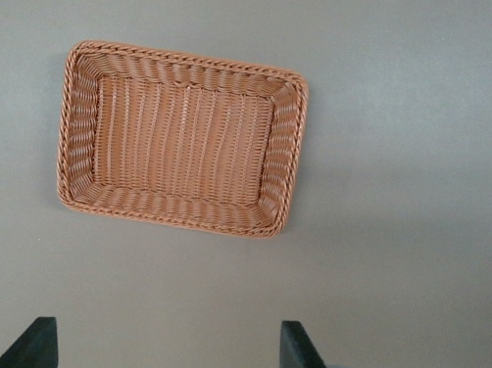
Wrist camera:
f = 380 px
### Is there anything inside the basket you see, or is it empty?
It's empty.

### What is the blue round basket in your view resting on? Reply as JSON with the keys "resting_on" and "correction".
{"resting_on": "a plain grey surface", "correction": "The basket is brown and rectangular, not blue and round."}

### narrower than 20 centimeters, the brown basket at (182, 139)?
No

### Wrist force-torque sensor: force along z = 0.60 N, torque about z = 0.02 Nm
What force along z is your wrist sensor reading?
My wrist sensor reads a force of 0.60 N along z.

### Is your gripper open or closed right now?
Open.

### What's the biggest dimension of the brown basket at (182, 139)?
Around 34.5 centimeters

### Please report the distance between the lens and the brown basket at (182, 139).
Around 59.9 centimeters

